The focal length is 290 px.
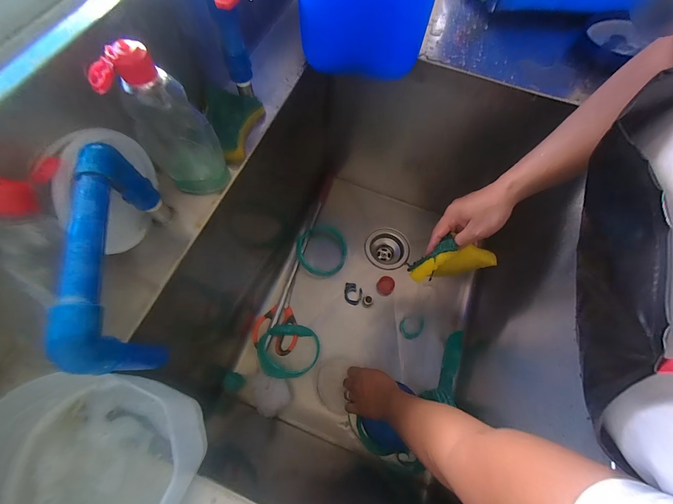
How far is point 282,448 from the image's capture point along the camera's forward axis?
1.882 feet

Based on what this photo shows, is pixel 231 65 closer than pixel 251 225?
Yes

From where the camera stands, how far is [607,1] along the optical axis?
1.550ft

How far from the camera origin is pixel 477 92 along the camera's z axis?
0.479 meters

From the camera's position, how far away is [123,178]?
0.256 meters

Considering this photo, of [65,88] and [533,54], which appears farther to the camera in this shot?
[533,54]

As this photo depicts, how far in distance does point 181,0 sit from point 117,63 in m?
0.135

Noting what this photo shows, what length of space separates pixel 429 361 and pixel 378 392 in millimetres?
296

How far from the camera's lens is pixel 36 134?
23.4 cm

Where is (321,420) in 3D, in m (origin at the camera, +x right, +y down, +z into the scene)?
(-0.031, 0.348, 0.601)

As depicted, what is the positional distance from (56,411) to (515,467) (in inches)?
14.36

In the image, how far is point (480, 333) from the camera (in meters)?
0.611

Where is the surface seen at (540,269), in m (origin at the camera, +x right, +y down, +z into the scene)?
(0.387, 0.034, 0.553)

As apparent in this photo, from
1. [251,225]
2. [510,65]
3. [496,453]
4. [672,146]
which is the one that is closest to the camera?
[672,146]

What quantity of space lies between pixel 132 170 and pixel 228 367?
1.542 ft

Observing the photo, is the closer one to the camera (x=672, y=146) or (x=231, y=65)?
(x=672, y=146)

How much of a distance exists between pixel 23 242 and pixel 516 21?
0.716 meters

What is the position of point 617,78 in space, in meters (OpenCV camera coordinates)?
(0.313, -0.193, 0.325)

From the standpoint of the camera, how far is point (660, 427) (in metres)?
0.146

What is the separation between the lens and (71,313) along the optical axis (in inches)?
6.99

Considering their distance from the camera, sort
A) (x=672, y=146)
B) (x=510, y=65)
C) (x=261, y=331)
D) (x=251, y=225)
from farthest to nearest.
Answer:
1. (x=251, y=225)
2. (x=261, y=331)
3. (x=510, y=65)
4. (x=672, y=146)

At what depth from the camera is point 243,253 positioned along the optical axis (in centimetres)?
72.4

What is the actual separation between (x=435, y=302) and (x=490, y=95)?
556 mm
